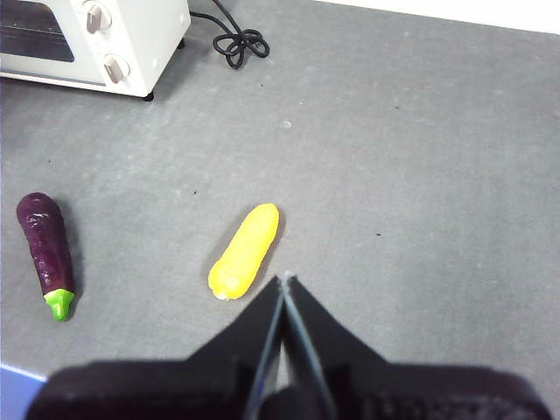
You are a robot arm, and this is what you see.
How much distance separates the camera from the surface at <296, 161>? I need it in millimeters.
Around 565 millimeters.
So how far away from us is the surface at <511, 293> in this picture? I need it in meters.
Around 0.46 meters.
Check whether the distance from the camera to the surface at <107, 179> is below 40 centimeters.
No.
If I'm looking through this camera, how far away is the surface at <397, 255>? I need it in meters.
Around 0.48 meters.
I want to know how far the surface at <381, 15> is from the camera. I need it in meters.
Around 0.78 meters.
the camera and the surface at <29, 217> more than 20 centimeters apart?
Yes.
